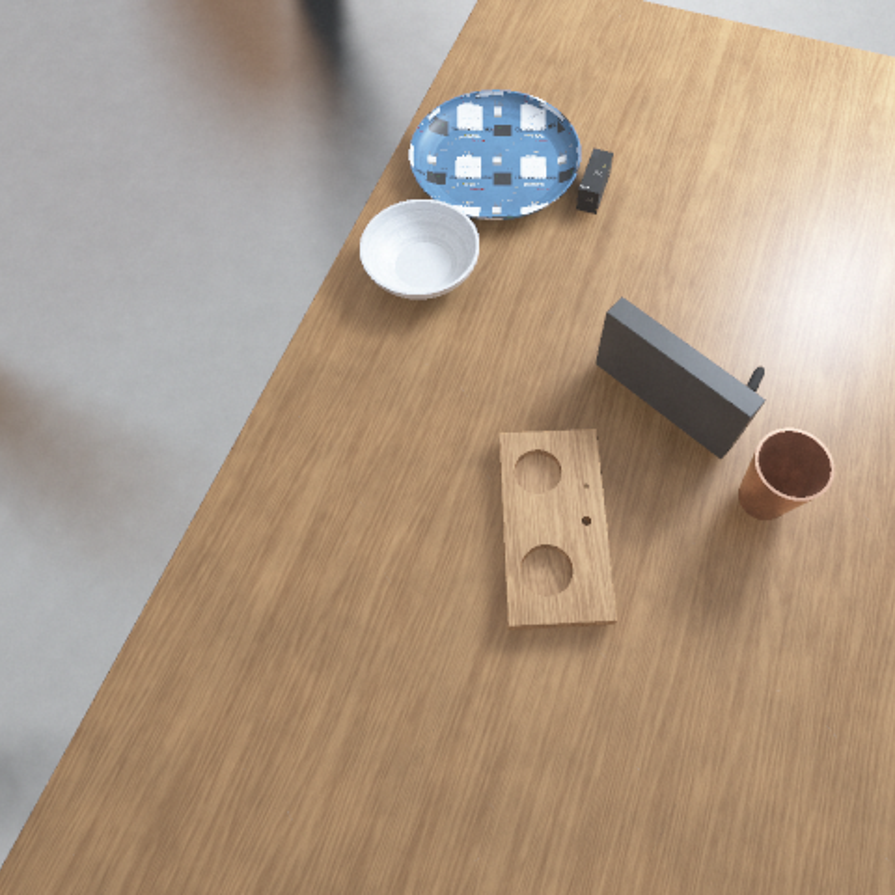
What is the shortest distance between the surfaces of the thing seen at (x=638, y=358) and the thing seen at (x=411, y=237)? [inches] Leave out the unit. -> 6.7
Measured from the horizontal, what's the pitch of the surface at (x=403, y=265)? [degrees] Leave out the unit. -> 3
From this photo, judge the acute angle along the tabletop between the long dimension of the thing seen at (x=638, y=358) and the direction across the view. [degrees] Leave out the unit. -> 45
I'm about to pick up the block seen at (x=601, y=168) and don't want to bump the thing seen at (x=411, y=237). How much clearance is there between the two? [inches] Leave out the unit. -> 5.4
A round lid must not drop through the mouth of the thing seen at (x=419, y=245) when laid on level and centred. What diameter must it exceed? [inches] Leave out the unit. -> 5.1
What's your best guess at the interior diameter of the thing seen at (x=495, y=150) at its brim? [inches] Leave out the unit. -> 8.3
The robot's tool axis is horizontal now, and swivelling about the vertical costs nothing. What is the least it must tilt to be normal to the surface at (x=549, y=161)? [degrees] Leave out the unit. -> 89
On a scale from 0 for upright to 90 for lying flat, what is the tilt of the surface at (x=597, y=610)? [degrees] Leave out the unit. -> 89
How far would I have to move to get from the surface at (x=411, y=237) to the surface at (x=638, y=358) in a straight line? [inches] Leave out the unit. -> 12.9
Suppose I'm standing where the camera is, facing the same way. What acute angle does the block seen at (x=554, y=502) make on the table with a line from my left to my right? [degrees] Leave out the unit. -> 89
